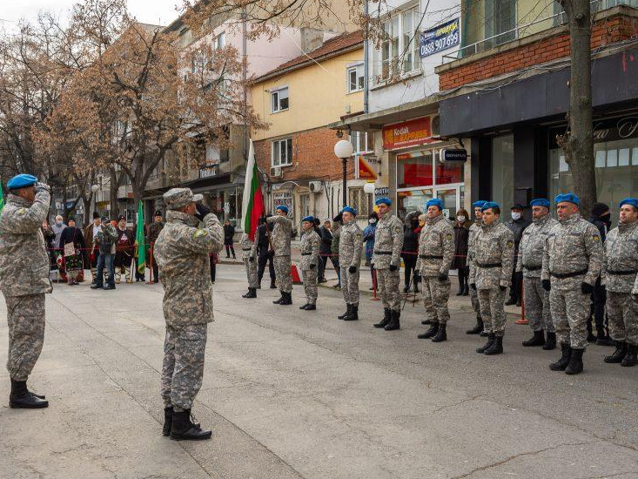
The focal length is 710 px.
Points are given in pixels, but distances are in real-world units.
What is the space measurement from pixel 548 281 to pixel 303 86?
25600 millimetres

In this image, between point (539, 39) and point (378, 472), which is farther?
point (539, 39)

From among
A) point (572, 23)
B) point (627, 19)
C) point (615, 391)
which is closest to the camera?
point (615, 391)

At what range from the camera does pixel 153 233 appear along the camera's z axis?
17.9 metres

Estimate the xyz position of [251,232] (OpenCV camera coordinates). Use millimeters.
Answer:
(-1417, -153, 14699)

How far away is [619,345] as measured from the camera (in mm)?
8395

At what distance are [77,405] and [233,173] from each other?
32.1 m

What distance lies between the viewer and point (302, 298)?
604 inches

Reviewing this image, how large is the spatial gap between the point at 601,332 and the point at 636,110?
576 cm

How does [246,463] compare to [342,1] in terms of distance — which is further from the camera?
[342,1]

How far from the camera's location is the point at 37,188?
20.5 ft

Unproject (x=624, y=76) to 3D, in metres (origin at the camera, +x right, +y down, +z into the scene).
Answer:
(5.27, -2.81, 12.42)

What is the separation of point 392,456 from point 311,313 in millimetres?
7868

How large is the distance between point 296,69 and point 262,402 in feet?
91.9

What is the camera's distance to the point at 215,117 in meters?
34.7

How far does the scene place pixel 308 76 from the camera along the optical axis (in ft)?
106

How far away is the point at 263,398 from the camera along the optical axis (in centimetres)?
654

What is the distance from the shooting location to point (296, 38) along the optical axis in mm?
37001

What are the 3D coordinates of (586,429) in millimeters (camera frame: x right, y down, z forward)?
(2101, 1497, 5567)

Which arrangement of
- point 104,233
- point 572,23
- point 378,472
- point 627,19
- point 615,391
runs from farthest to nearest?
point 104,233
point 627,19
point 572,23
point 615,391
point 378,472

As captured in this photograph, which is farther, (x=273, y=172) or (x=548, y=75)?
(x=273, y=172)

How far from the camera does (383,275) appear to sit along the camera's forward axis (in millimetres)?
11064

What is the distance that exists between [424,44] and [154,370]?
13.5 metres
